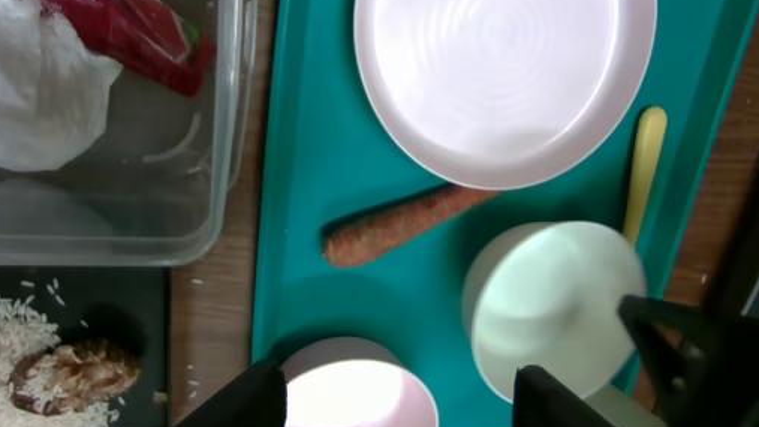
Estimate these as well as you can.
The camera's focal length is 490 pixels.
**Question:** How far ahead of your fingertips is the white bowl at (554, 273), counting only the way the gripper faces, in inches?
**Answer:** Something like 7.9 in.

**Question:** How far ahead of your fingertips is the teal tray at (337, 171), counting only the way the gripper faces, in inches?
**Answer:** Something like 8.1 in.

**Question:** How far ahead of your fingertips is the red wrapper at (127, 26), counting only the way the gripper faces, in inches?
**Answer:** Something like 6.7 in.

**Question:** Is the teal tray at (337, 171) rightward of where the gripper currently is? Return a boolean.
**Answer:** false

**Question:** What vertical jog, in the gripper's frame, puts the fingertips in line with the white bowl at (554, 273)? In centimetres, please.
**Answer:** For the arm to point straight at the white bowl at (554, 273), its up/down shift in the tool frame is 10.5 cm down.

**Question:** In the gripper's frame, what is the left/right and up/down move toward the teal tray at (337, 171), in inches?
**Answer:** To center the teal tray at (337, 171) on the tool axis, the gripper moves 1.5 in to the left and 1.4 in down.

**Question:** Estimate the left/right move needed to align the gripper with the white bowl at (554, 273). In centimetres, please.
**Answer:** 10.2 cm to the right to line up with the white bowl at (554, 273).

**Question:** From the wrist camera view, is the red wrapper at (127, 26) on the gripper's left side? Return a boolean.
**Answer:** true

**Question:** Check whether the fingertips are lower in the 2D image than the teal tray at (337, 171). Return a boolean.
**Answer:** True.

